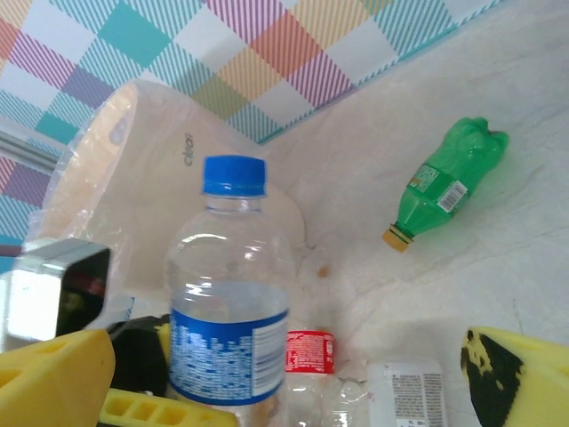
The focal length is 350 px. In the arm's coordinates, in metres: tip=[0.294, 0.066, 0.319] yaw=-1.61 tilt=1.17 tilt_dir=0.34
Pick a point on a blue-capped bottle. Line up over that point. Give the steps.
Blue-capped bottle: pixel (229, 267)
Where the gripper would land: (528, 407)
Offset right in the picture ≈ -0.050 m
Offset up in the picture ≈ 0.044 m
Picture right, in the arm's axes = (cos(yaw), sin(yaw)) = (cos(-1.61), sin(-1.61)) = (-0.039, -0.999)
Picture up, in the arm's axes = (-sin(yaw), cos(yaw)) = (0.999, -0.039)
Move = offset right × picture right + offset up × picture up = -0.050 × (-0.039, -0.999) + 0.044 × (0.999, -0.039) = (0.046, 0.048) m
Goal = tip + move = (0.294, 0.066) + (0.046, 0.048) = (0.340, 0.114) m
Distance to move = √(0.046² + 0.048²) = 0.066 m
Lined up to begin with (within 0.02 m)? 0.066 ≥ 0.02, so no
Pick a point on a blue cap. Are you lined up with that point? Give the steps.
Blue cap: pixel (229, 175)
Where the gripper would land: (528, 407)
Offset right in the picture ≈ -0.036 m
Offset up in the picture ≈ 0.080 m
Picture right, in the arm's axes = (cos(yaw), sin(yaw)) = (cos(-1.61), sin(-1.61)) = (-0.039, -0.999)
Picture up, in the arm's axes = (-sin(yaw), cos(yaw)) = (0.999, -0.039)
Move = offset right × picture right + offset up × picture up = -0.036 × (-0.039, -0.999) + 0.080 × (0.999, -0.039) = (0.081, 0.033) m
Goal = tip + move = (0.294, 0.066) + (0.081, 0.033) = (0.375, 0.099) m
Distance to move = √(0.081² + 0.033²) = 0.087 m
Lined up (within 0.02 m)? 0.087 ≥ 0.02, so no
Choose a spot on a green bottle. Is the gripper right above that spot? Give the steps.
Green bottle: pixel (471, 150)
Where the gripper would land: (528, 407)
Offset right in the picture ≈ 0.035 m (measured parallel to the ground, though from here the point appears left of the landing spot)
Offset up in the picture ≈ 0.225 m
Picture right, in the arm's axes = (cos(yaw), sin(yaw)) = (cos(-1.61), sin(-1.61)) = (-0.039, -0.999)
Picture up, in the arm's axes = (-sin(yaw), cos(yaw)) = (0.999, -0.039)
Move = offset right × picture right + offset up × picture up = 0.035 × (-0.039, -0.999) + 0.225 × (0.999, -0.039) = (0.223, -0.044) m
Goal = tip + move = (0.294, 0.066) + (0.223, -0.044) = (0.517, 0.022) m
Distance to move = √(0.223² + (-0.044)²) = 0.227 m
Lined up (within 0.02 m)? 0.227 ≥ 0.02, so no
